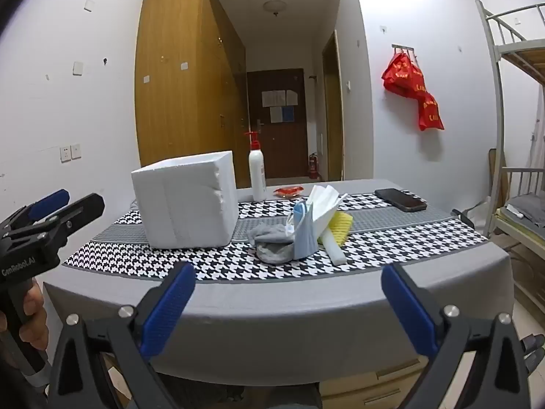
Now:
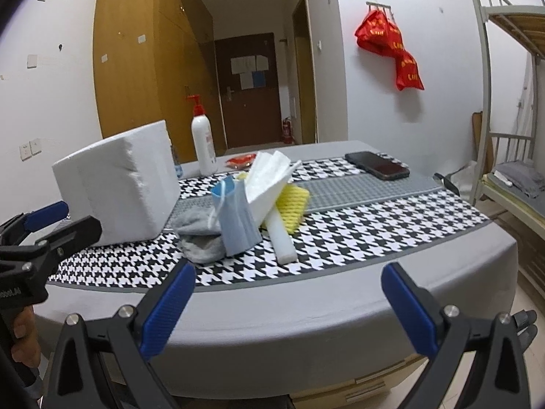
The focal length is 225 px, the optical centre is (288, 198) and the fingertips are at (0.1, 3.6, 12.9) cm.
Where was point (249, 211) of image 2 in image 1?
[313, 228]
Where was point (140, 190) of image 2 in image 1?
[221, 206]
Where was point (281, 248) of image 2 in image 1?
[335, 254]
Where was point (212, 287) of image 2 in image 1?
[285, 279]
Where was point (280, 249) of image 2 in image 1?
[333, 255]
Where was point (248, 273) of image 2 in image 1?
[312, 270]
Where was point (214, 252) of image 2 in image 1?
[285, 256]
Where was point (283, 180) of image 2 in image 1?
[334, 208]
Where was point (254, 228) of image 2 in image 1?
[315, 241]
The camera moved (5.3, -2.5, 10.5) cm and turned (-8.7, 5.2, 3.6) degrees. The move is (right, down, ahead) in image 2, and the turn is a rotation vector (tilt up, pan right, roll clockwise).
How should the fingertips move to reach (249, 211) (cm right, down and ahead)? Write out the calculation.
In image 1: (313, 228)
Lens distortion: small
Without the rotation = (313, 228) rotated by (8.7, -5.2, -3.6) degrees = (293, 193)
Disparity in x = 293 - 249 = 44 px
Pixels from centre = 293 - 288 = 5 px
Depth = (focal length · move right - pixels from centre · move ahead) / disparity = (225 · 5.3 - 5 · 10.5) / 44 = (1192.5 - 52.5) / 44 = 1140 / 44 = 25.9 cm
Right of the camera = (x - centre x) · depth / focal length = (249 - 288) · 25.9 / 225 = -4.5 cm
Down from the camera = (y - centre y) · depth / focal length = (211 - 198) · 25.9 / 225 = 1.5 cm
Offset = (right, down, depth) - fingertips = (-4.5, 1.5, 25.9) - (0.1, 3.6, 12.9) = (-4.6, -2.1, 13.0) cm
Between the fingers? no
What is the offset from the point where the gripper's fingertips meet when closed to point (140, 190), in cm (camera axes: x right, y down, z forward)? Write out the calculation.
In image 1: (221, 206)
Lens distortion: too large to triangulate
Depth ≈ 26.3 cm
Right of the camera ≈ -20.5 cm
Down from the camera ≈ -1.1 cm
Offset = (right, down, depth) - fingertips = (-20.5, -1.1, 26.3) - (0.1, 3.6, 12.9) = (-20.6, -4.7, 13.4) cm
Between the fingers? no
